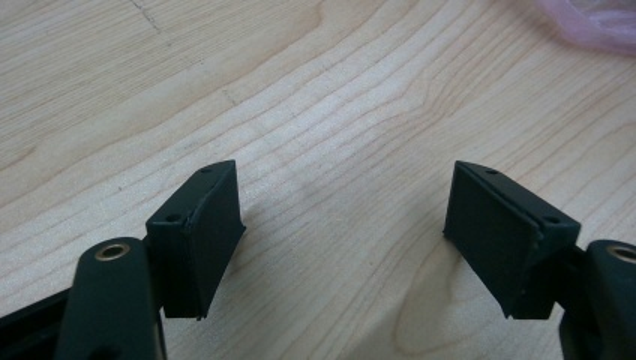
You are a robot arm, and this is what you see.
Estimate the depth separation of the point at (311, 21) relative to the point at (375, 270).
2.1 inches

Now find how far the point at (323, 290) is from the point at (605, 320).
2.7 inches

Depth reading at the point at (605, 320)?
2.0 inches

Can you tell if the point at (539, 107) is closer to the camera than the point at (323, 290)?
no

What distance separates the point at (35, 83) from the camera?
5.4 inches

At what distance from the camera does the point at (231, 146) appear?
4.9 inches

